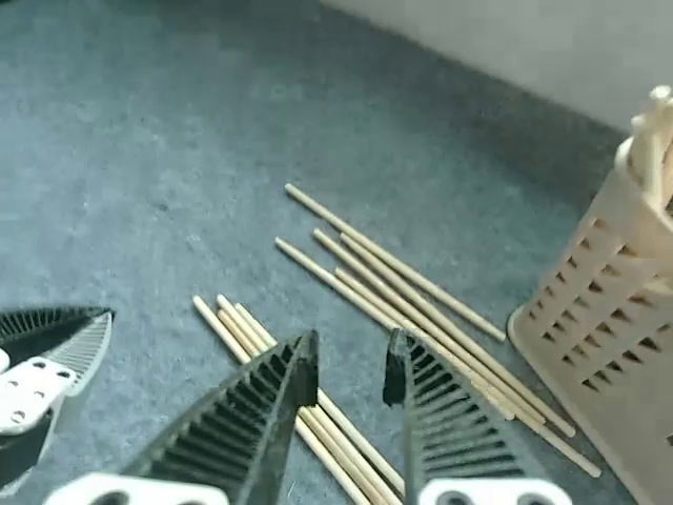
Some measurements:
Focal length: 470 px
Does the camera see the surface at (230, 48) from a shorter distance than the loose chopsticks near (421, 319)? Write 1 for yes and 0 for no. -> 0
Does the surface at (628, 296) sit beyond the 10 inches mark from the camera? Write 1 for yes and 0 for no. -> 0
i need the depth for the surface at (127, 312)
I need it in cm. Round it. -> The camera is 31 centimetres from the surface at (127, 312).
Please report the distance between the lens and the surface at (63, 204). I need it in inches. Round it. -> 14 inches, roughly.
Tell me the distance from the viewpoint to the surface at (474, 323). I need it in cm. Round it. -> Maybe 31 centimetres.
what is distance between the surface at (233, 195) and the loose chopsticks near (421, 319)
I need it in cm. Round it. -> Around 17 centimetres.
